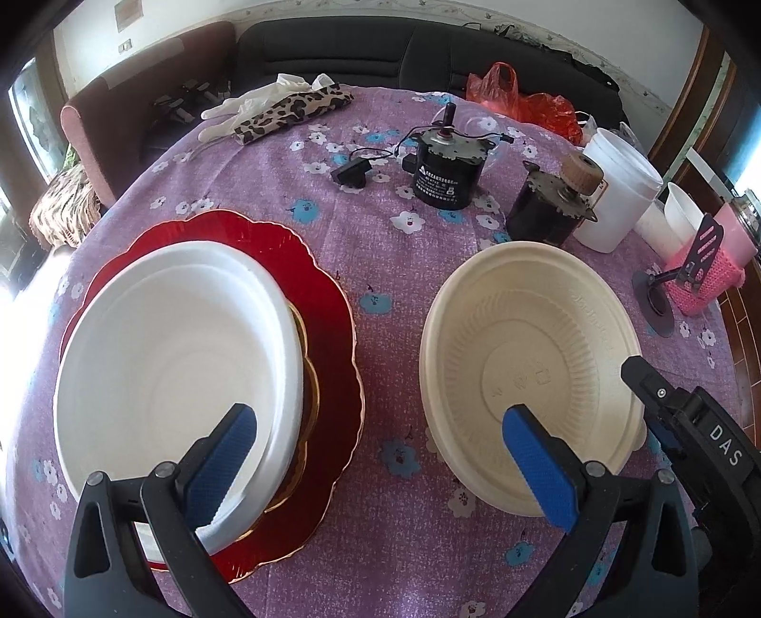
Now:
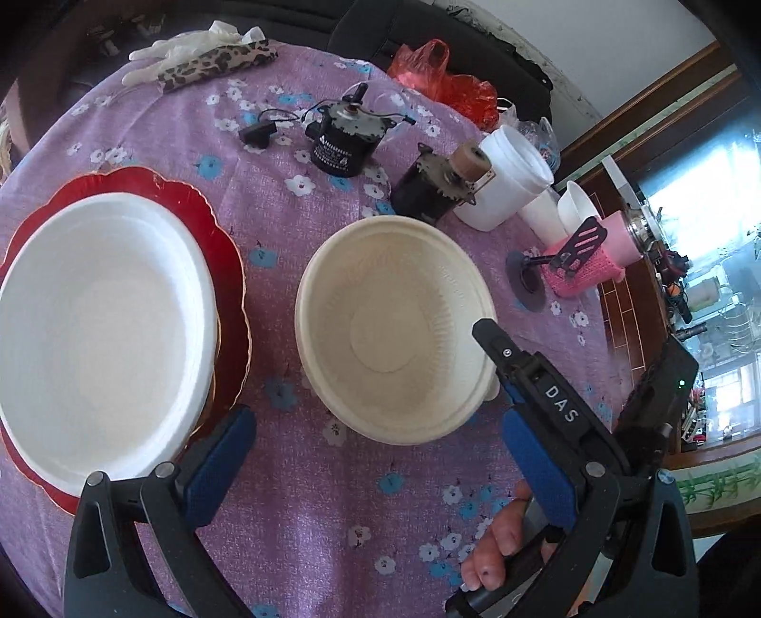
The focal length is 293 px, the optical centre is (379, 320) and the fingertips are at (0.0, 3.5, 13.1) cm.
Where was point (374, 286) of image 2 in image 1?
[504, 326]
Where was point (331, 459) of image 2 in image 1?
[455, 532]
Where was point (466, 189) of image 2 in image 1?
[584, 206]
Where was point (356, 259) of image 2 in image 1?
[484, 296]
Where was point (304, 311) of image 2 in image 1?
[431, 361]
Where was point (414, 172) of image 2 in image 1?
[527, 194]
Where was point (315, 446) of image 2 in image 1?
[437, 519]
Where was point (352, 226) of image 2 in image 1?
[475, 258]
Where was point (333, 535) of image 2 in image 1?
[443, 613]
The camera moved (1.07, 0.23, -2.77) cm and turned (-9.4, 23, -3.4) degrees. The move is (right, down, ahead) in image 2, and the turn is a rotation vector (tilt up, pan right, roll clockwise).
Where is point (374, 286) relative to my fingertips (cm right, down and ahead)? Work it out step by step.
Same point in image 1: (504, 326)
Lens distortion: small
With the camera's turn undone = (504, 326) rotated by (9.4, -23, 3.4) degrees = (381, 282)
Shift in x = 381 − 374 = 7 px, too small to triangulate
Estimated depth ≈ 22.4 cm
Right of the camera = (x − centre x) × depth / focal length = (374 − 379) × 22.4 / 293 = -0.4 cm
Down from the camera = (y − centre y) × depth / focal length = (286 − 320) × 22.4 / 293 = -2.6 cm
From the fingertips = (right, down, depth) − fingertips = (-0.4, -2.6, 22.4) − (0.0, 3.5, 13.1) = (-0.4, -6.1, 9.3) cm
If I closed now, would that point be between the fingertips? no
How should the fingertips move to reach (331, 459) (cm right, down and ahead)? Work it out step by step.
Same point in image 1: (455, 532)
Lens distortion: too large to triangulate
Estimated depth ≈ 16.9 cm
Right of the camera ≈ -3.0 cm
Down from the camera ≈ 8.8 cm
From the fingertips = (right, down, depth) − fingertips = (-3.0, 8.8, 16.9) − (0.0, 3.5, 13.1) = (-3.0, 5.3, 3.8) cm
If I closed now, would that point be between the fingertips? no
